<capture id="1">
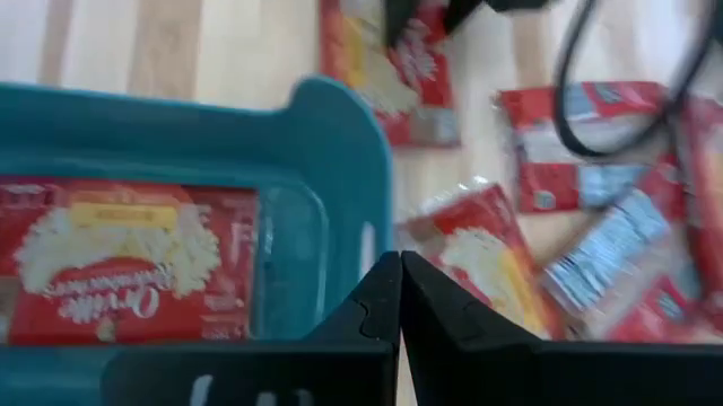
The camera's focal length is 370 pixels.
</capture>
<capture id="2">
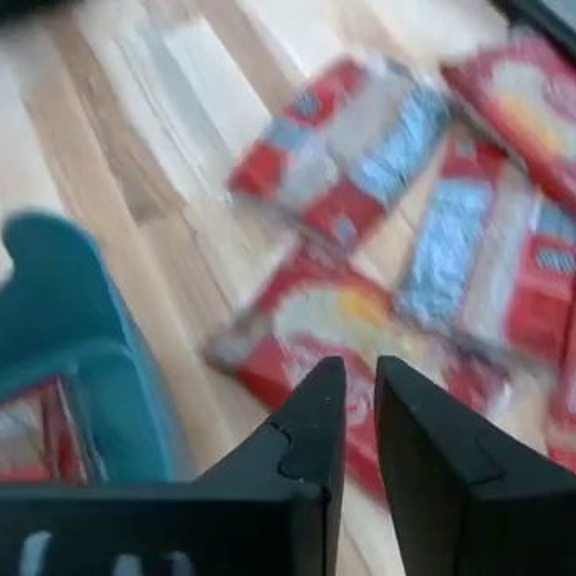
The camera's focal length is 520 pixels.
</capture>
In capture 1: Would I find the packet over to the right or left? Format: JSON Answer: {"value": "left"}
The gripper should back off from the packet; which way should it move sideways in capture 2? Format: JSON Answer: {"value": "left"}
